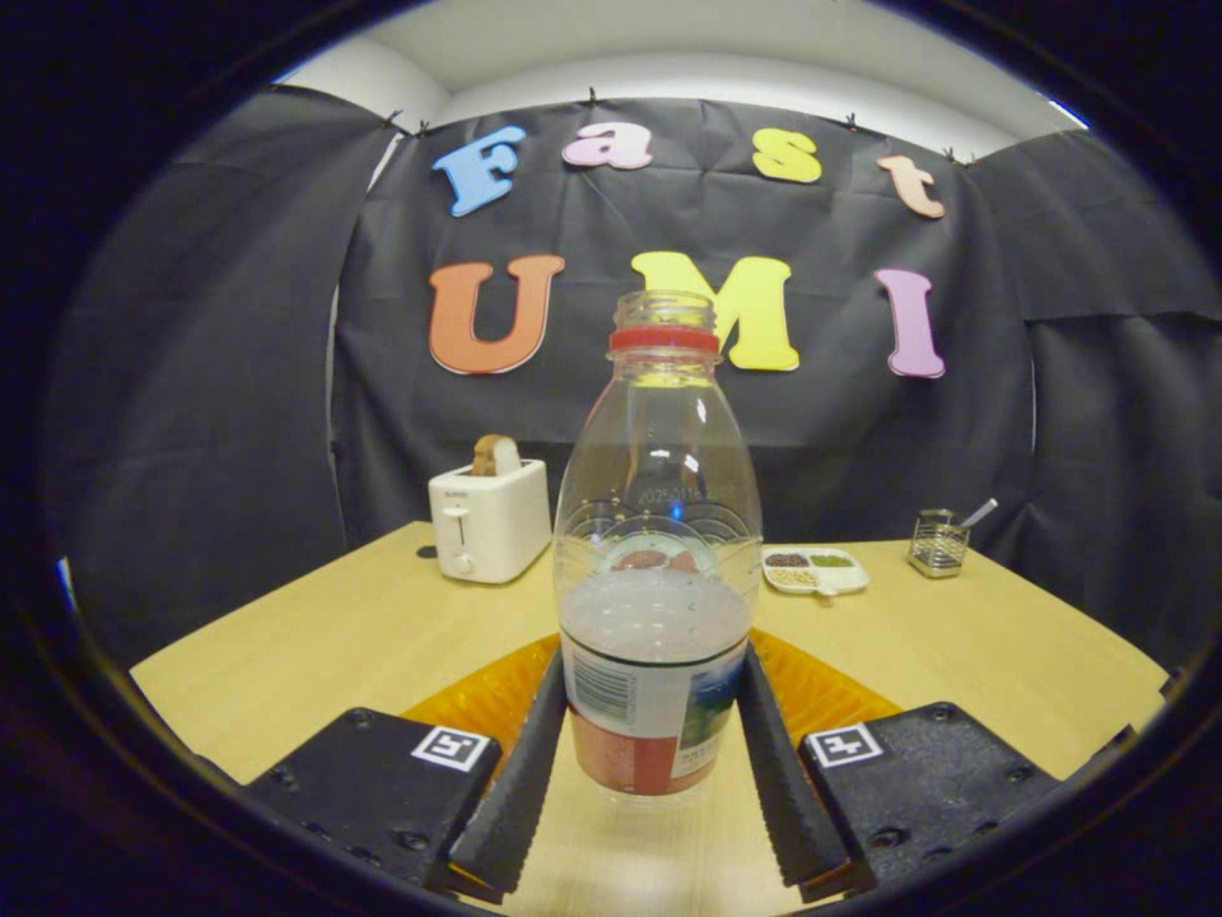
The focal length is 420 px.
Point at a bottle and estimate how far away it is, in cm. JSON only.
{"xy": [656, 558], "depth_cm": 9.8}
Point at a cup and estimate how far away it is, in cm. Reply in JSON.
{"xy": [938, 545], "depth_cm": 52.9}
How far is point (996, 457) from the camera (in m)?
0.796
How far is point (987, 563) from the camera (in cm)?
56.8
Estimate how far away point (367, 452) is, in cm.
79.2
